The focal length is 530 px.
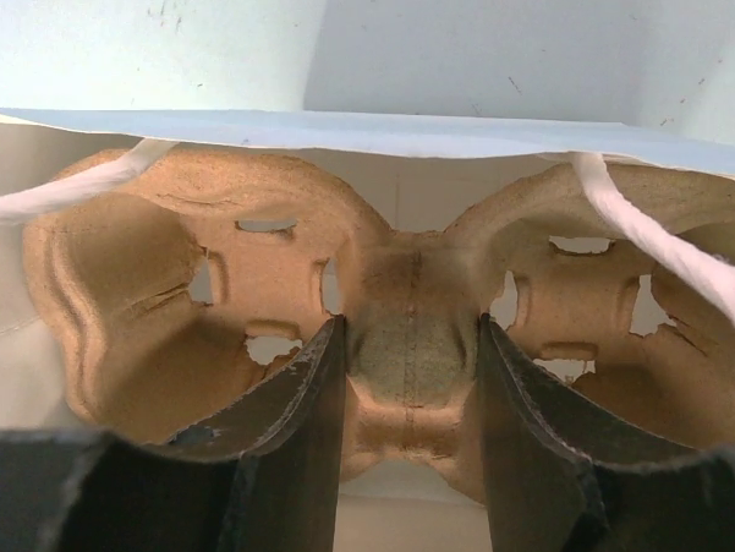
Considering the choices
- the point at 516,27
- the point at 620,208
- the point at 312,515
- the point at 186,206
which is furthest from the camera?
the point at 516,27

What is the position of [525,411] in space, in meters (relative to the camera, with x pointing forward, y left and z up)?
(0.083, -0.026, -0.022)

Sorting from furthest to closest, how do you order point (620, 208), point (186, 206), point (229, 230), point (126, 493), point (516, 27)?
1. point (516, 27)
2. point (229, 230)
3. point (186, 206)
4. point (620, 208)
5. point (126, 493)

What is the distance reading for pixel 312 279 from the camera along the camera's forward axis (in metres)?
0.167

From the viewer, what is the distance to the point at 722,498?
0.110 ft

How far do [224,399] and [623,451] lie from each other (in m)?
0.143

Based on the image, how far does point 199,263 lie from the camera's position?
0.178 meters

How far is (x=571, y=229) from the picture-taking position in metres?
0.133

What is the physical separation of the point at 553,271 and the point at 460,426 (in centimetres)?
5.2

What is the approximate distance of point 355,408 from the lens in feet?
0.500

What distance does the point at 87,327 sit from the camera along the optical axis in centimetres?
15.1

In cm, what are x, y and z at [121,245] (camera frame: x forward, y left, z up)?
(15.5, 6.9, 0.9)

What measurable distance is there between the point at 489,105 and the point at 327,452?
28.4 centimetres

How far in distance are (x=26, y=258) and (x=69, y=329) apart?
21 millimetres

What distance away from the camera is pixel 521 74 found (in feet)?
1.064

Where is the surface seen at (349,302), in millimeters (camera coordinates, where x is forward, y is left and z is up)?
(144, 5, -7)

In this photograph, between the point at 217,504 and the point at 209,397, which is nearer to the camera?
the point at 217,504

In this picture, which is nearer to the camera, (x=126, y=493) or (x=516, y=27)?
(x=126, y=493)

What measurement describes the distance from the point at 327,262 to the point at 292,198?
1.40 inches

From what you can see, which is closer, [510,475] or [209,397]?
[510,475]

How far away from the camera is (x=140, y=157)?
134 mm

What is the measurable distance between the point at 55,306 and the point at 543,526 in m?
0.135

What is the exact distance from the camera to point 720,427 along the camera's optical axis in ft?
0.436
